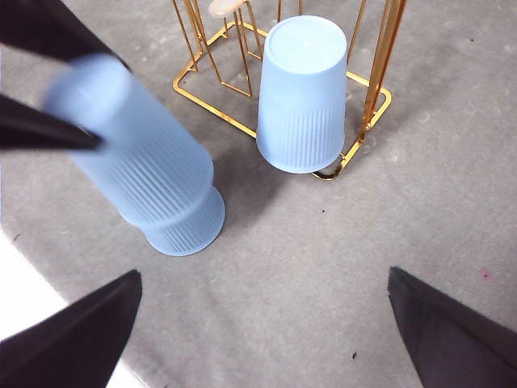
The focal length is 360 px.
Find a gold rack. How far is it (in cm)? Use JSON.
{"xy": [388, 28], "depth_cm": 26.1}
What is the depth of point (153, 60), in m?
0.462
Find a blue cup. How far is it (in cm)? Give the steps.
Position in the image: (300, 127)
Edge pixels: (299, 172), (303, 16)
Apparent size = sqrt((303 - 299)^2 + (172 - 16)^2) = 156 px
Actual size: about 11.5 cm
Distance = focal length * actual size / apparent size = 360 * 11.5 / 156 = 26.5 cm
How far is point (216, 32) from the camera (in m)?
0.471
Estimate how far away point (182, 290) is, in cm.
33.6
